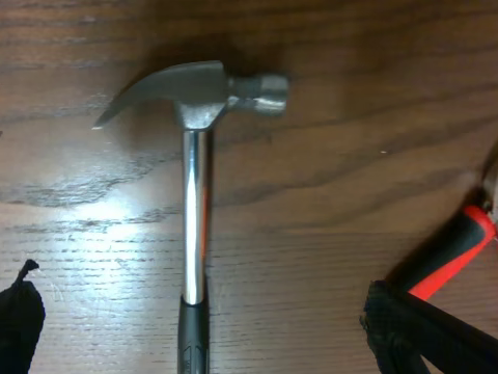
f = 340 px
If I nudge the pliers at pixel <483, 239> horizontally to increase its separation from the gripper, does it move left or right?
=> Right.
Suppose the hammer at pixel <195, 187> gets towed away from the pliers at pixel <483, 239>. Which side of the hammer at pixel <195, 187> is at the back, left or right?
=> Right.
